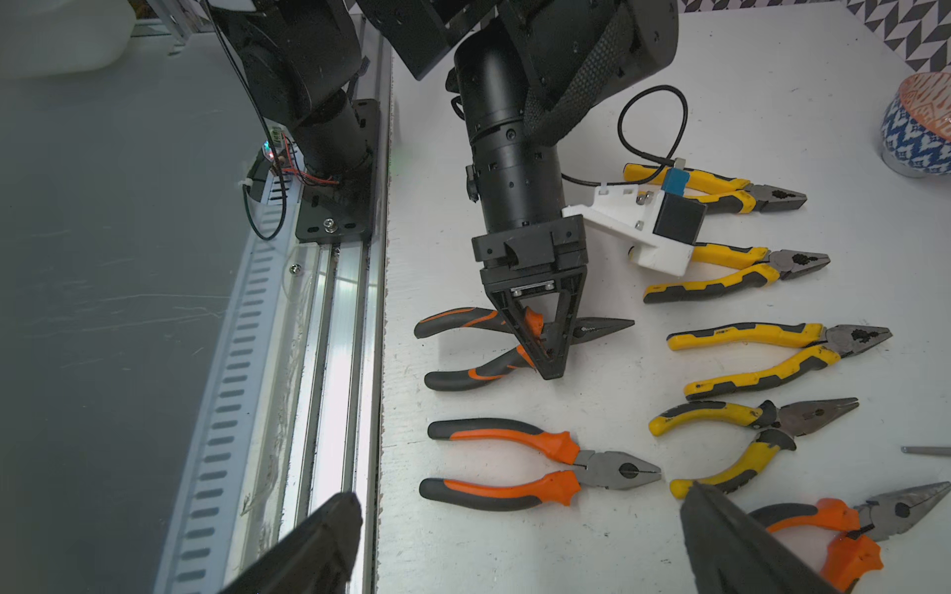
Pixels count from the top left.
Is the orange-and-black cutting pliers at pixel 886,516 less than 20 cm from where the fingers end?
[a] No
[b] Yes
=> [a]
